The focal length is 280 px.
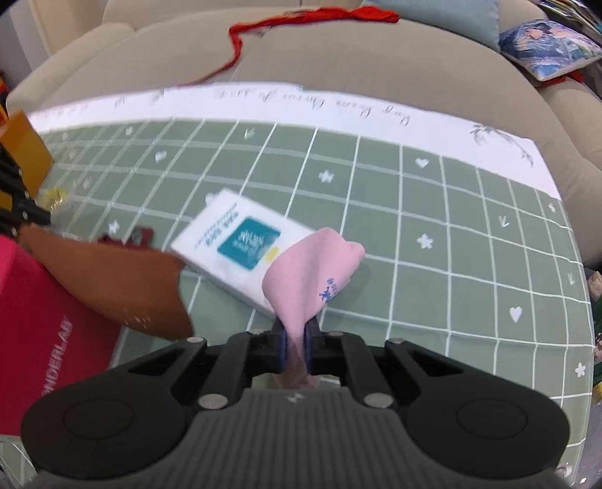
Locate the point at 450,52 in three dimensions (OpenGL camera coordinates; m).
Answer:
(0.339, 0.443, -0.433)

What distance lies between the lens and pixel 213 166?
268 mm

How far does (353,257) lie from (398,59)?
45.3 centimetres

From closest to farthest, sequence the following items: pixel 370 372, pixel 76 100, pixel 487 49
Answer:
pixel 370 372 < pixel 76 100 < pixel 487 49

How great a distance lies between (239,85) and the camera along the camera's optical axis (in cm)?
35.6

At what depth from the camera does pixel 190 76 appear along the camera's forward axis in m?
0.42

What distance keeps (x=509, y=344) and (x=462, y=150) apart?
22.8 centimetres

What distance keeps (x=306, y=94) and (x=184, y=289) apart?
290mm

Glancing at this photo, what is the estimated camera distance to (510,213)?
0.23m

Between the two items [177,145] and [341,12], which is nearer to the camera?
[177,145]

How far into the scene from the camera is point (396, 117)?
30.8 centimetres

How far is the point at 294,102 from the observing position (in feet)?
1.06

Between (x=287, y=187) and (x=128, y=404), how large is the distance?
0.23 metres

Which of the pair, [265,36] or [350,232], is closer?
[350,232]

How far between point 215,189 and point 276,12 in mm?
740

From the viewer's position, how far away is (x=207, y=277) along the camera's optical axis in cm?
20.2

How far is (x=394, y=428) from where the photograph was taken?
4.4cm

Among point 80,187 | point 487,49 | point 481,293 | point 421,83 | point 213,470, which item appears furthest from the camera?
point 487,49

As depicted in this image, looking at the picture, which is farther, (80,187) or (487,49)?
(487,49)

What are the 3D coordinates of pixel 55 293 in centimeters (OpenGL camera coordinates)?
(-14.1, -2.3, -11.8)

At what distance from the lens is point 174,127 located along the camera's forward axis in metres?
0.31

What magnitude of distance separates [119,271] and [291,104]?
10.94 inches

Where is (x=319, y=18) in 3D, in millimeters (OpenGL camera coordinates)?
(52, 531, -470)
